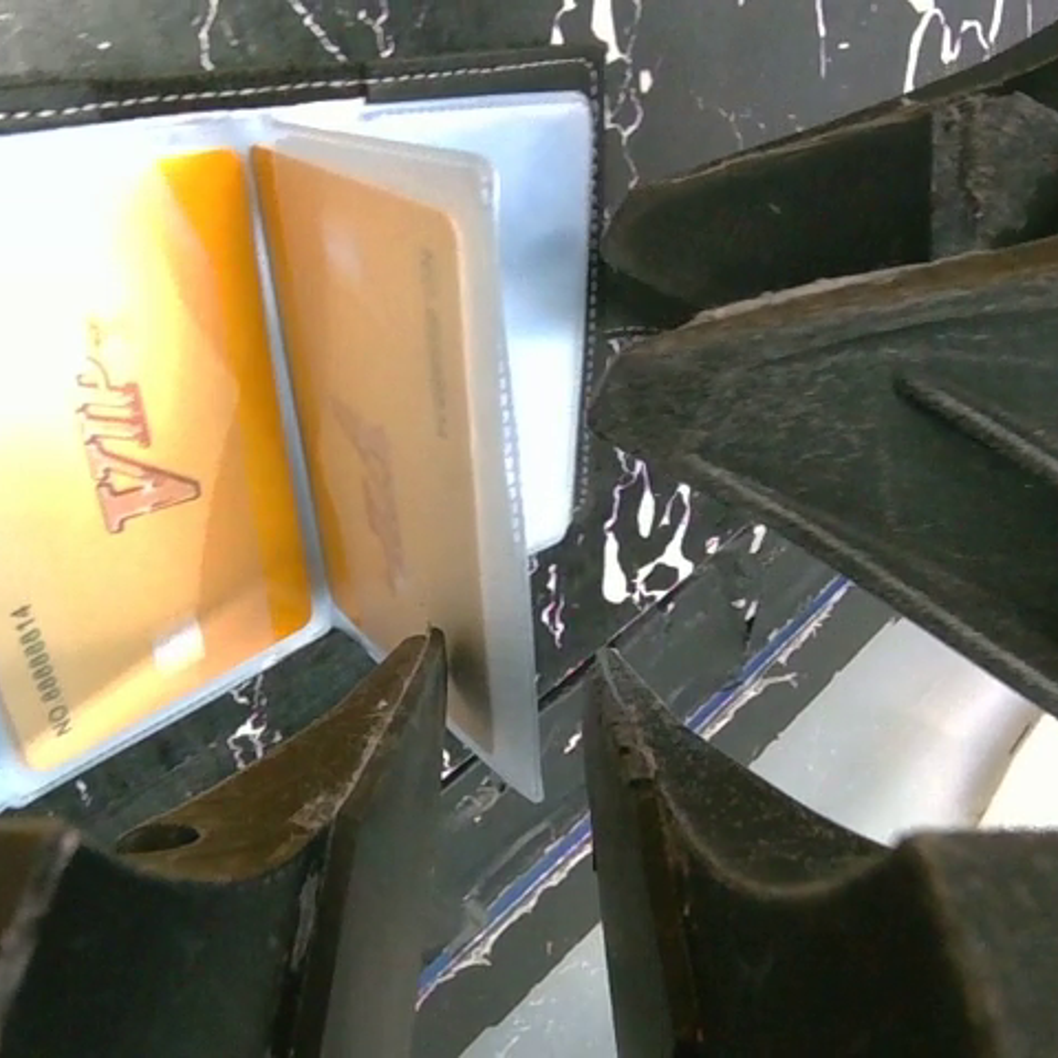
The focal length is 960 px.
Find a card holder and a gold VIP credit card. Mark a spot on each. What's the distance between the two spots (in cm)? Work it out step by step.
Card holder: at (159, 353), depth ≈ 13.8 cm
Gold VIP credit card: at (69, 353), depth ≈ 12.8 cm
Offset across the image ≈ 0.9 cm
Depth offset = 13.8 - 12.8 = 1.0 cm
Straight-line distance = √(offset across the image² + depth offset²) = √(0.9² + 1.0²) = 1.3 cm
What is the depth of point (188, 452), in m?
0.147
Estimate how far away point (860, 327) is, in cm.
10.2
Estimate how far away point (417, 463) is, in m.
0.135
